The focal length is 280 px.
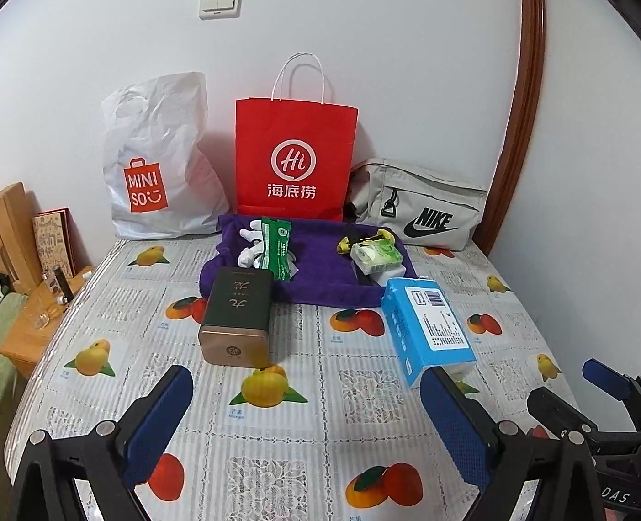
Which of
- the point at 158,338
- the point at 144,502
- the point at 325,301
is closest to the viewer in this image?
the point at 144,502

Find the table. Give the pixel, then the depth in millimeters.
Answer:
[292,483], 208 millimeters

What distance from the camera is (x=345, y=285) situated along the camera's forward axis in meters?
0.415

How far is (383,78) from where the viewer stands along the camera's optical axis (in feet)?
1.795

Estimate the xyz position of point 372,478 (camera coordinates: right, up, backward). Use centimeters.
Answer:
(5.7, -22.0, -21.9)

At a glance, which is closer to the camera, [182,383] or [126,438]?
[126,438]

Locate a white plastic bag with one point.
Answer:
[156,154]

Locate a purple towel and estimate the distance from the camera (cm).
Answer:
[320, 273], 48.7 cm

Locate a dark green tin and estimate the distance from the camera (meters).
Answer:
[238,315], 0.303 meters

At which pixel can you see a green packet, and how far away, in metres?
[278, 248], 0.462 metres

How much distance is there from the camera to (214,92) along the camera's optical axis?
515 millimetres

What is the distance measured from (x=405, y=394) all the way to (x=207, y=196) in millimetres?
474

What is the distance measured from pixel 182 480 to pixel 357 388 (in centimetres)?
22.9

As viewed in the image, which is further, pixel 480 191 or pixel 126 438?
pixel 480 191

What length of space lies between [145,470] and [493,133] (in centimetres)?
91.9

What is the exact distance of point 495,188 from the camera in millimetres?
719

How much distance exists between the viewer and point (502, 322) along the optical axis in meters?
0.453

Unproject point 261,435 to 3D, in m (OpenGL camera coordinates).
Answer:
(-0.061, -0.181, -0.246)

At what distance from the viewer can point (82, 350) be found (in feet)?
0.892

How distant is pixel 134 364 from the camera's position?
0.280m

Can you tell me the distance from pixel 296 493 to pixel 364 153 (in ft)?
2.213

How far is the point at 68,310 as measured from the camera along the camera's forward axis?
321mm
